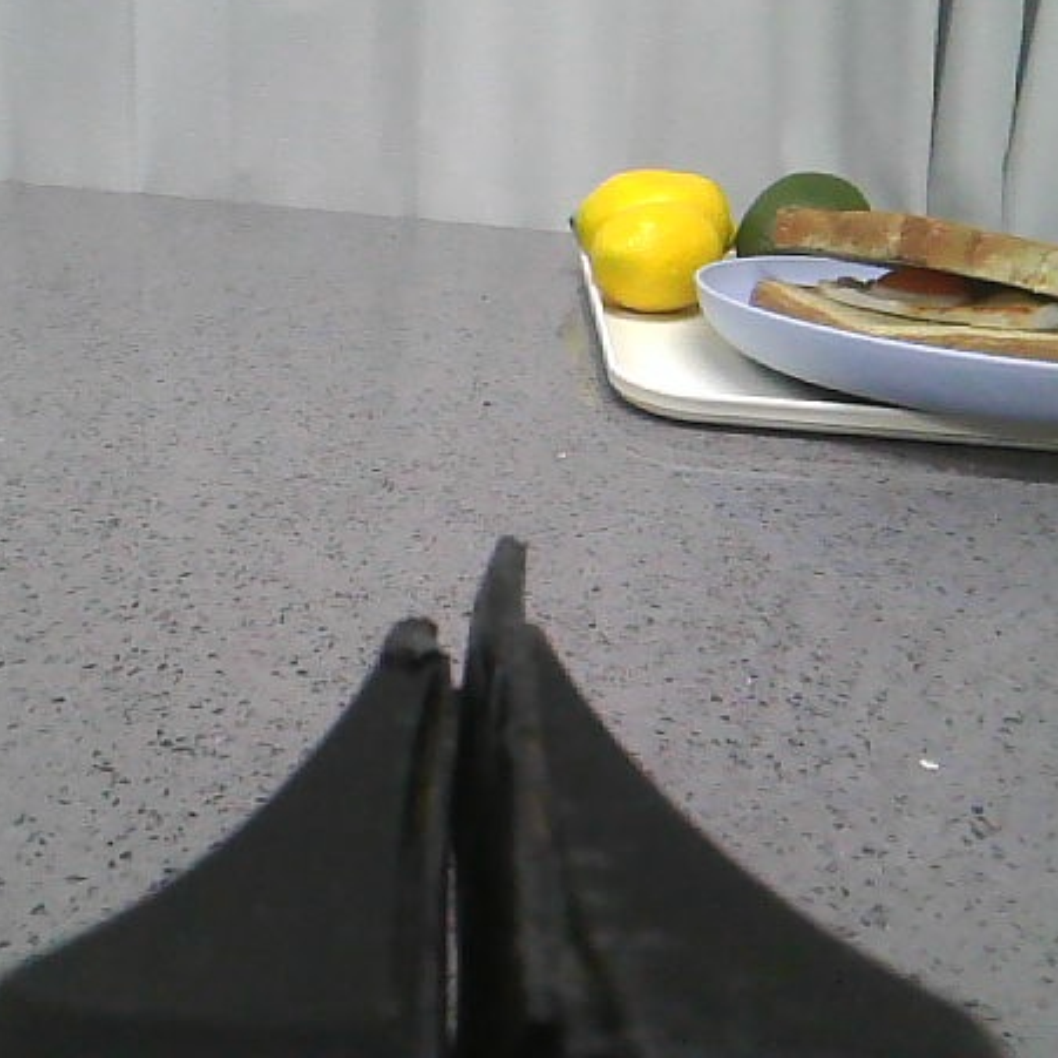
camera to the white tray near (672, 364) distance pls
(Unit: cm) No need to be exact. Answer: Maybe 52 centimetres.
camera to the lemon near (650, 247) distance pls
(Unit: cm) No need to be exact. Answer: Maybe 57 centimetres.
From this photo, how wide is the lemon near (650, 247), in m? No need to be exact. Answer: Looks like 0.06 metres.
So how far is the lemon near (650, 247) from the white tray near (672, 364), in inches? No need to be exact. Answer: Approximately 3 inches.
